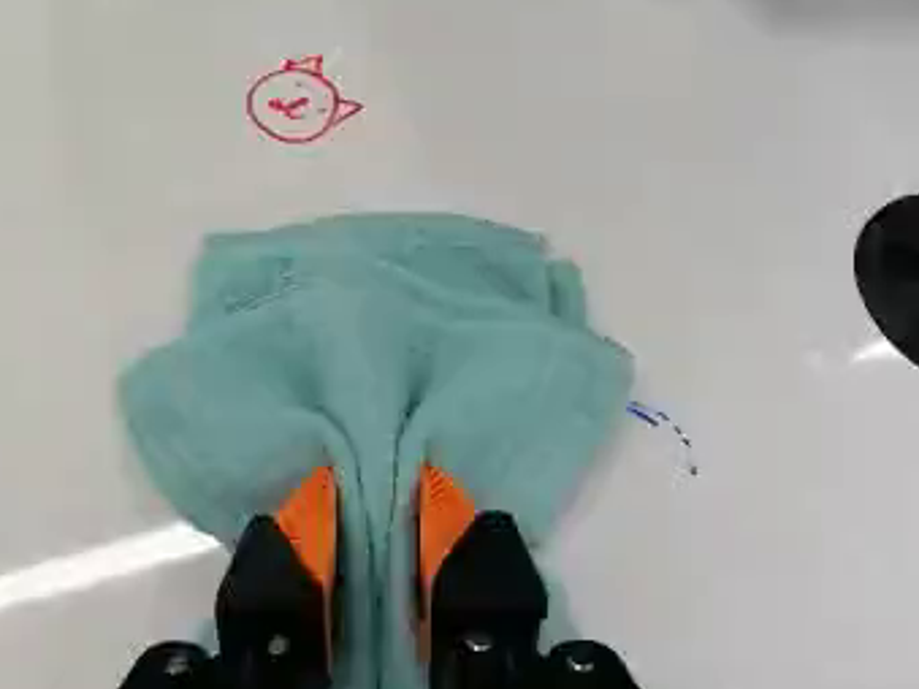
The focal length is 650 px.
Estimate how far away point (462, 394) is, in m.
0.21
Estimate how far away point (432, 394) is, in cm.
20.8
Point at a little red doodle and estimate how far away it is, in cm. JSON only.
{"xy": [299, 101], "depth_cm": 28.6}
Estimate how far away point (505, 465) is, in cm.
20.9
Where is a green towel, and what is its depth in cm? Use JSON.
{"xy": [378, 345], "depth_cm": 20.9}
